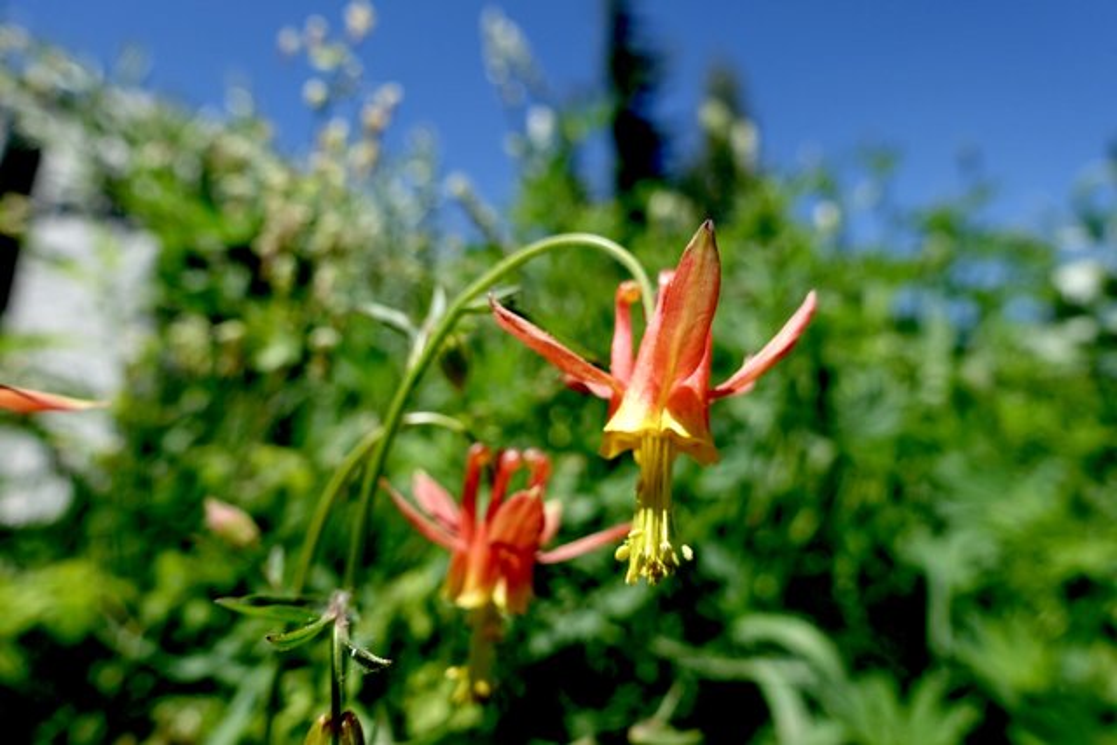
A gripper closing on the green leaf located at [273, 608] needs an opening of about 0.3cm.
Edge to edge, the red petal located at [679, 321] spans 0.6cm.
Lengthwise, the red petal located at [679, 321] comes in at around 2.2cm.
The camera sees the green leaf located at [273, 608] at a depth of 14.5cm.
